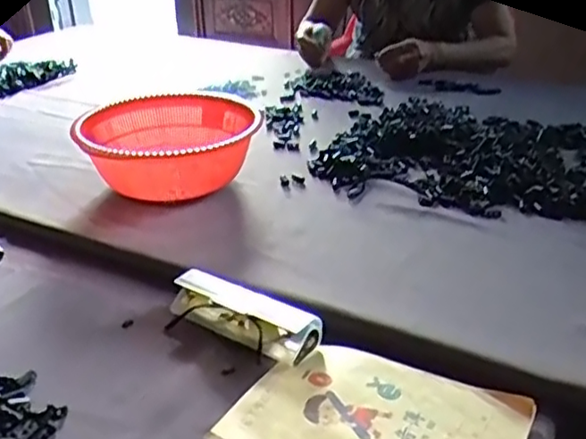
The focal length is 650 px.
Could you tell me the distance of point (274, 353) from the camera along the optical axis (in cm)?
56.9

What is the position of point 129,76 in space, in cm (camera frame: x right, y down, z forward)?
(-36.8, -32.2, 145.6)

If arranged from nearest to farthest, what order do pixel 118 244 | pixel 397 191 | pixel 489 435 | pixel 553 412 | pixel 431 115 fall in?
1. pixel 489 435
2. pixel 553 412
3. pixel 118 244
4. pixel 397 191
5. pixel 431 115

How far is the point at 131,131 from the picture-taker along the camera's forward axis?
3.069ft

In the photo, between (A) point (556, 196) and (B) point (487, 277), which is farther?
(A) point (556, 196)

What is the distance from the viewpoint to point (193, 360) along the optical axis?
583 millimetres

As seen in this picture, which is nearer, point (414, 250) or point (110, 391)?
point (110, 391)

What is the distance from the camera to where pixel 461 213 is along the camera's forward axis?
778mm

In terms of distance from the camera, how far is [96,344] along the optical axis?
613 mm

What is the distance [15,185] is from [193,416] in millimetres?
527

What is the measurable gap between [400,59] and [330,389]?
95.7 cm

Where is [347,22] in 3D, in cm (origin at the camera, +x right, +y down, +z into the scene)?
(14.4, -51.6, 169.8)

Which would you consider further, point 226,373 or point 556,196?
point 556,196

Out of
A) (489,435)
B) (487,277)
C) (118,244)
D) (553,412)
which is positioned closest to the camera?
(489,435)

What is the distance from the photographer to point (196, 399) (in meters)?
0.534

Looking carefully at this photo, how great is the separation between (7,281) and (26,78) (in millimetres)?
790

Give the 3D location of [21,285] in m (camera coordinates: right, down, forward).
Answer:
(-0.291, 0.070, 0.696)

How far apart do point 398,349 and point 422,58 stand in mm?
868

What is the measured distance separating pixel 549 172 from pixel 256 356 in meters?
0.471

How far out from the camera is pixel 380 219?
0.772 m

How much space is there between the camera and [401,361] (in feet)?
1.816

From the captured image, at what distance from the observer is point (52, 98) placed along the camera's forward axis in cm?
128.7

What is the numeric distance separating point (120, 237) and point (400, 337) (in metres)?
0.369
